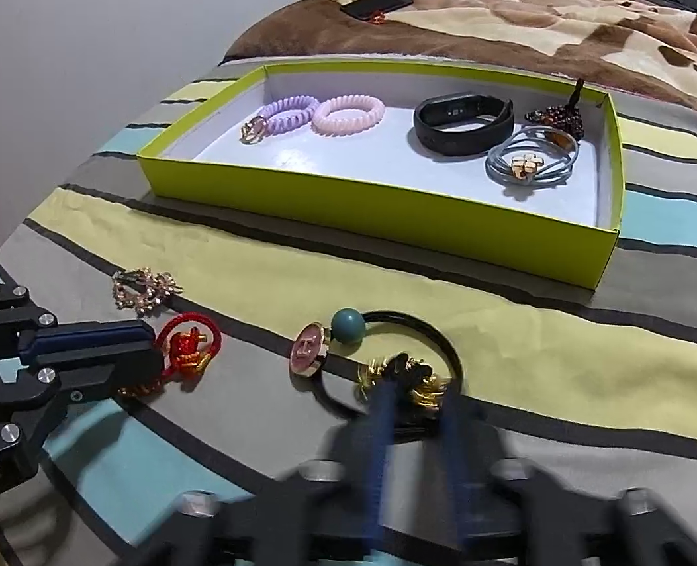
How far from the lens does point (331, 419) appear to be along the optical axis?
0.438 feet

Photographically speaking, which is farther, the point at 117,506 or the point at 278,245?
the point at 278,245

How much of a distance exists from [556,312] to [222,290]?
0.14 metres

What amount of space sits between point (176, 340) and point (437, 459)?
11.0 cm

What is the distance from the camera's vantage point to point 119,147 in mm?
346

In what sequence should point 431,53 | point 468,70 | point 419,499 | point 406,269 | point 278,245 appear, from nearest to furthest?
point 419,499 → point 406,269 → point 278,245 → point 468,70 → point 431,53

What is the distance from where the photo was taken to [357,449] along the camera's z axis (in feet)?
0.29

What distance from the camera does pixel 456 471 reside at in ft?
0.26

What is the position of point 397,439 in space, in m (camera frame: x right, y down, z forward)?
(0.015, 0.050, 0.125)

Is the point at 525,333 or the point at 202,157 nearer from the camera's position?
the point at 525,333

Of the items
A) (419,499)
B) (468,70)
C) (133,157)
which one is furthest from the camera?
(133,157)

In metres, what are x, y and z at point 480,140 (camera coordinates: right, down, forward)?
(0.073, -0.082, 0.213)

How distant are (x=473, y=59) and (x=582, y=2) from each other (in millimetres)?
592

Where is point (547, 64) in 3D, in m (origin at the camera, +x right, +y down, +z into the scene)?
(0.271, -0.316, 0.470)

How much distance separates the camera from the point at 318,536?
0.07 meters

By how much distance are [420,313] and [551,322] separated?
51 millimetres

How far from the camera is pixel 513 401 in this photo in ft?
0.41

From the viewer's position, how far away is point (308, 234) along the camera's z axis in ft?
0.65

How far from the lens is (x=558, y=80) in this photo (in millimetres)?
217

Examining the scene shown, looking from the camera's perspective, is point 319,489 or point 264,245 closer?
point 319,489

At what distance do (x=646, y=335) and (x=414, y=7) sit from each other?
0.88m

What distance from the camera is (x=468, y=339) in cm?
14.2

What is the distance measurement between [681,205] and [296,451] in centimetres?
22.7
